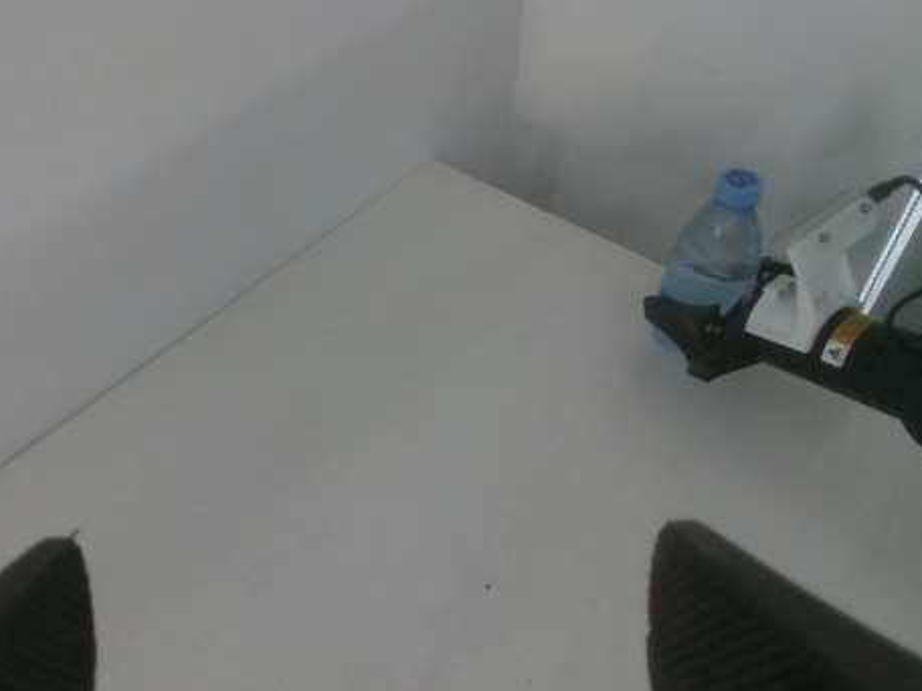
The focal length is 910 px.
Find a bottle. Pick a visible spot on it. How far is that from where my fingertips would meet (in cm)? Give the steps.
Where the fingertips would meet: pixel (376, 588), depth ~ 11.9 cm
Bottle: pixel (712, 269), depth ~ 67.2 cm
Ahead = object depth - fingertip depth = 67.2 - 11.9 = 55.3 cm
Right of the fingertips ~ 26.3 cm
Down from the fingertips ~ -10.1 cm
Total distance = sqrt(ahead**2 + right**2 + down**2) = sqrt(55.3**2 + 26.3**2 + (-10.1)**2) = 62.1 cm
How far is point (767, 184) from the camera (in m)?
0.875
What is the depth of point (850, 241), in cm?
61.5
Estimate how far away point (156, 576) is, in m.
0.646
